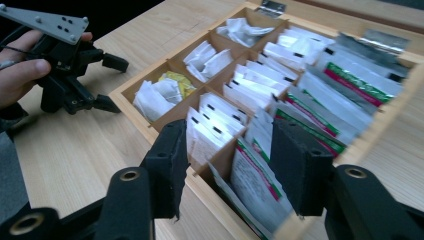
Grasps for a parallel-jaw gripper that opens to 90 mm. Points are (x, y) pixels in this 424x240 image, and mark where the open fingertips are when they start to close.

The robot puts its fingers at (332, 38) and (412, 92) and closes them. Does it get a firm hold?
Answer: Yes

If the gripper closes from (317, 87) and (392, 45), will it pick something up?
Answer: No

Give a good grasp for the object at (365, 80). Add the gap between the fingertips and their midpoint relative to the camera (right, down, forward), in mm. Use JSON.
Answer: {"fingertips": [[308, 52], [415, 82]], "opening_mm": 89, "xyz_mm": [132, -49, 198]}

